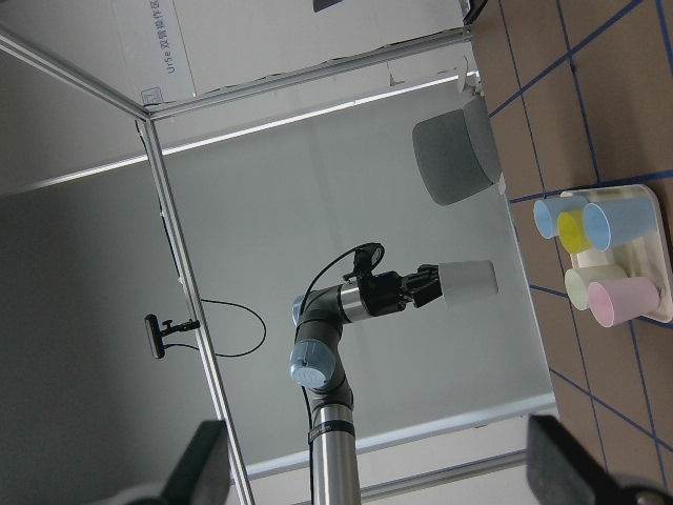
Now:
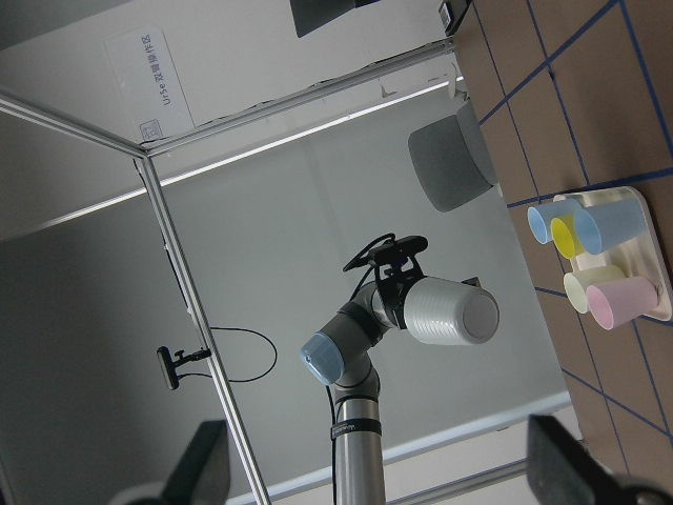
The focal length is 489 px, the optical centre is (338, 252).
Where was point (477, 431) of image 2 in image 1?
[456, 427]
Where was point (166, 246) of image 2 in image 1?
[162, 213]
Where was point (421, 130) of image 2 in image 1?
[426, 122]
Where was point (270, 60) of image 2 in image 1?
[280, 37]
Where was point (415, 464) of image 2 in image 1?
[392, 454]
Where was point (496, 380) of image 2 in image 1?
[479, 377]
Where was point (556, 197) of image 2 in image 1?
[563, 193]
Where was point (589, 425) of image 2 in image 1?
[573, 425]
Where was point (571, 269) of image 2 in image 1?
[571, 267]
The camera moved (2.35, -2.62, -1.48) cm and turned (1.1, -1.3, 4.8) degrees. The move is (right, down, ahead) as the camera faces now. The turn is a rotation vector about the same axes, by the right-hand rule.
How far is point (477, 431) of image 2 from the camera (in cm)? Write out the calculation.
Match in image 1: (456, 427)
Lens distortion: small
With the camera's turn undone = (456, 427) rotated by (-1.1, 1.3, -4.8) degrees = (484, 428)
Disparity in x = 484 - 477 = 7 px, too small to triangulate
Depth: about 249.9 cm
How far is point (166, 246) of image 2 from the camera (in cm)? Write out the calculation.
Match in image 1: (162, 213)
Lens distortion: small
With the camera's turn undone = (162, 213) rotated by (-1.1, 1.3, -4.8) degrees = (172, 237)
Disparity in y = 237 - 246 = -9 px, too small to triangulate
Depth: about 136.5 cm
